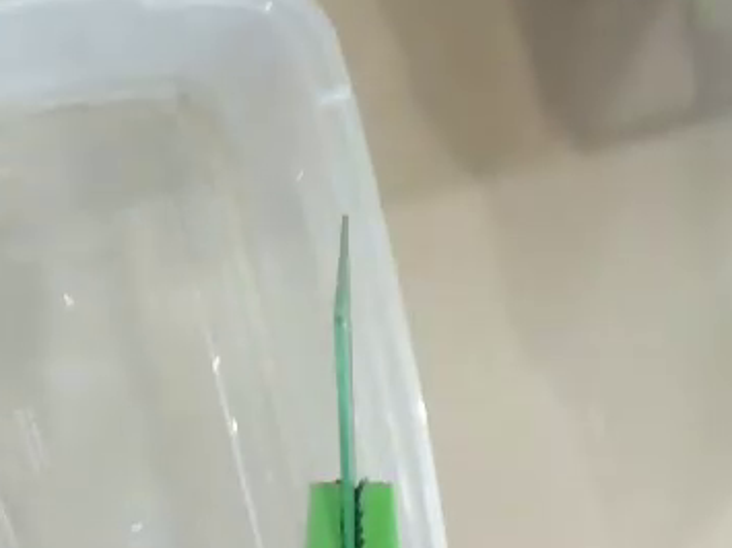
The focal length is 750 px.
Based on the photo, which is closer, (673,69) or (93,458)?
(93,458)

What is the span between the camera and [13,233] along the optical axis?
299 mm

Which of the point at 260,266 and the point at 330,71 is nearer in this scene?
the point at 330,71

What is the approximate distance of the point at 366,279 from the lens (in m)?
0.28

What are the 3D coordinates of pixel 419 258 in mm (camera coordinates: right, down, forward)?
(29, -8, 395)

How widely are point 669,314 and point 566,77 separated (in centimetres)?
18.3

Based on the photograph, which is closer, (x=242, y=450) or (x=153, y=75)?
(x=153, y=75)

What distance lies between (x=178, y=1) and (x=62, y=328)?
155mm

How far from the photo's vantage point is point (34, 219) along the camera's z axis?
0.993ft

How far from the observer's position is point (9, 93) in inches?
10.83

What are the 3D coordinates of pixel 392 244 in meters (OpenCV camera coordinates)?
(0.014, -0.016, 0.387)

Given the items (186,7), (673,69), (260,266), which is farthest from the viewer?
(673,69)

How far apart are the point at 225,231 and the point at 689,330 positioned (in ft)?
1.15

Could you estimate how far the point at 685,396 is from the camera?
510 mm

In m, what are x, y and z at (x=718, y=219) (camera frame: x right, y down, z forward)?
(0.268, -0.043, 0.521)

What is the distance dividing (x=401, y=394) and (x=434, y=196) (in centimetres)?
15.0

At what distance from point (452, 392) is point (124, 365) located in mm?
181

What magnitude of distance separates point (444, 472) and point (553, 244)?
151 mm

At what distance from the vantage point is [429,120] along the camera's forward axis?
0.40 meters

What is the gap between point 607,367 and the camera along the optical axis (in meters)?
0.47

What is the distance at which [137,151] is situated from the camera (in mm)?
321

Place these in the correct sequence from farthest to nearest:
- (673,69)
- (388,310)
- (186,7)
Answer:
(673,69), (388,310), (186,7)

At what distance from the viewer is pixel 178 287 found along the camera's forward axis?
13.19 inches
